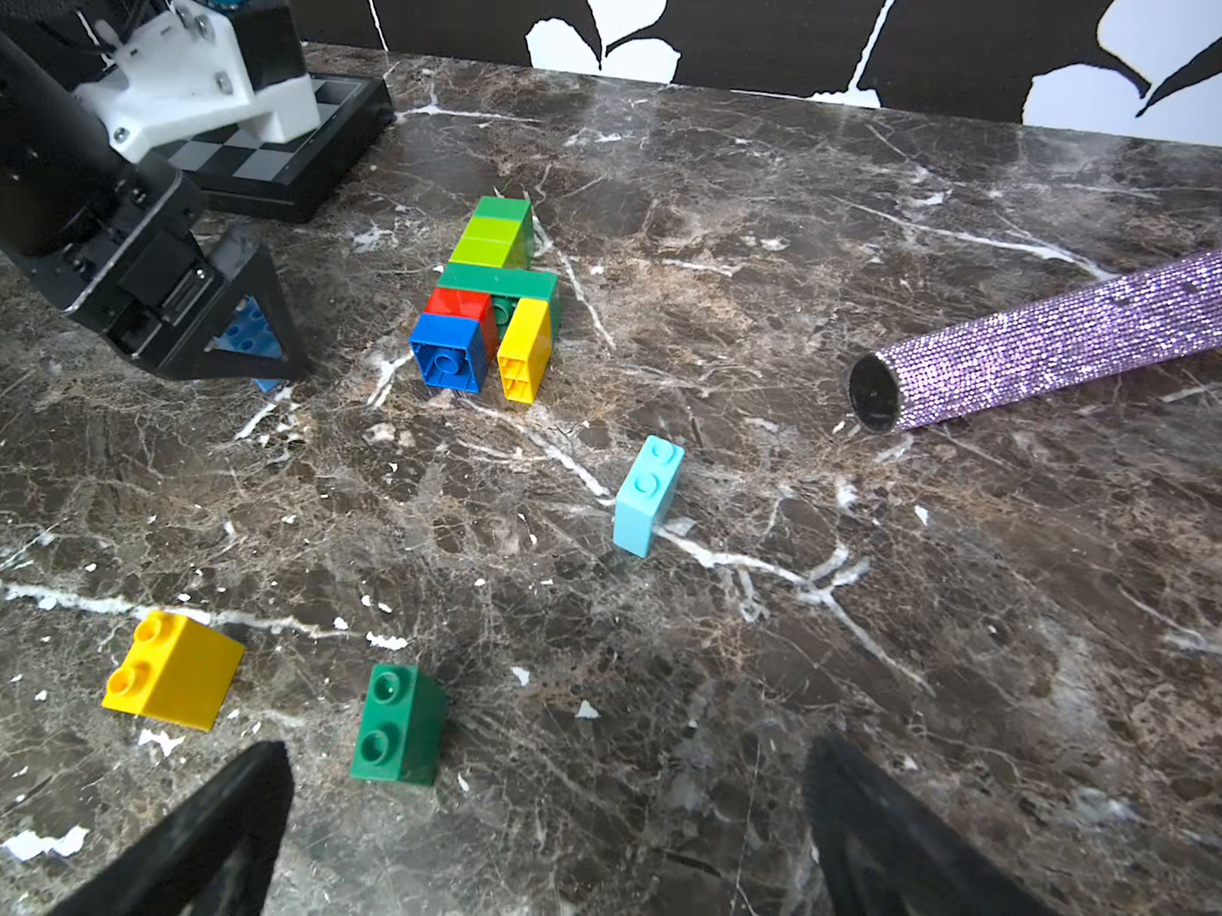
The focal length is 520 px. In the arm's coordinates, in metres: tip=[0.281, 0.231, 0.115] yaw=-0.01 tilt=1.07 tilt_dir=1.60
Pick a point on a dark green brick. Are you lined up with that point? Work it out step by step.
Dark green brick: pixel (398, 726)
Where the gripper would land if it went straight down: (563, 807)
Offset right in the image ≈ -0.049 m
Offset up in the image ≈ 0.018 m
Image right, in the arm's axes = (cos(yaw), sin(yaw)) = (cos(-0.01), sin(-0.01)) = (1.000, -0.010)
Image up, in the arm's axes = (-sin(yaw), cos(yaw)) = (0.010, 1.000)
Move = offset right × image right + offset up × image up = -0.049 × (1.000, -0.010) + 0.018 × (0.010, 1.000) = (-0.049, 0.018) m
Goal = tip + move = (0.281, 0.231) + (-0.049, 0.018) = (0.232, 0.249) m
Distance to move = √((-0.049)² + 0.018²) = 0.052 m
Lined up (within 0.02 m)? 0.052 ≥ 0.02, so no
